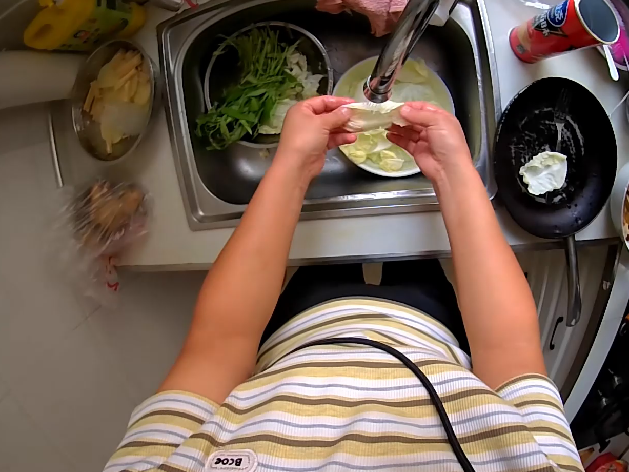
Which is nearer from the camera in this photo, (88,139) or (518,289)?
(518,289)

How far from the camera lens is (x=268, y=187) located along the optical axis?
0.354 m

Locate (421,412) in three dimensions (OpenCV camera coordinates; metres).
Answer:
(0.080, 0.131, 0.197)

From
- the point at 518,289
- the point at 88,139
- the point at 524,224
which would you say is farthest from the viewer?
the point at 88,139

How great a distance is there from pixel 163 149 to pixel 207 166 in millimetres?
98

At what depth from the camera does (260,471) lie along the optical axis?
155 mm

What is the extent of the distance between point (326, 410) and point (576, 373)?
0.814 meters

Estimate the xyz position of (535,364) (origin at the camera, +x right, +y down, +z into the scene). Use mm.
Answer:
(234, 133, 250)

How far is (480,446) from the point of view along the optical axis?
155 millimetres

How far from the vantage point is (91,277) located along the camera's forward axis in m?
0.485

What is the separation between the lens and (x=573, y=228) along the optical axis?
16.33 inches

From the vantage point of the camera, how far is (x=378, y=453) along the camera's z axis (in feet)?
0.550

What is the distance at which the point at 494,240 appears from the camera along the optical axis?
0.306m

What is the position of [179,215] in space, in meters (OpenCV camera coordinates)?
(-0.271, -0.043, 0.591)

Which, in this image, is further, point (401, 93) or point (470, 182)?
point (401, 93)

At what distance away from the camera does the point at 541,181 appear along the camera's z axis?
1.379 ft

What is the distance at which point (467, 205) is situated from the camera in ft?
1.046

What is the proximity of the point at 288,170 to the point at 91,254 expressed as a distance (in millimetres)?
408

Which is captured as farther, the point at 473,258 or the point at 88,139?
the point at 88,139

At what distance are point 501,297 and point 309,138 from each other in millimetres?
277

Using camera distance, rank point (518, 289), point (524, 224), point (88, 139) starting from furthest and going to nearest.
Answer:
point (88, 139)
point (524, 224)
point (518, 289)

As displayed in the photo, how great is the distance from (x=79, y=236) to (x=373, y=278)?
0.682m

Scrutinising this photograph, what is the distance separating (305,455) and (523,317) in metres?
0.261
